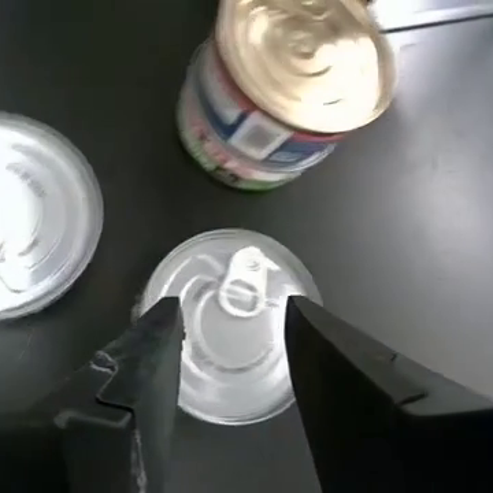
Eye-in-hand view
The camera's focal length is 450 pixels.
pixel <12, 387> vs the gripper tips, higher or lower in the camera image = lower
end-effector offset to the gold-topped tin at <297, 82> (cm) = right: 3.0; up: 5.3; forward: 10.4
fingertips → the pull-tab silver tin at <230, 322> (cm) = 9.2
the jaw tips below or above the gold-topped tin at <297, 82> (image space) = below
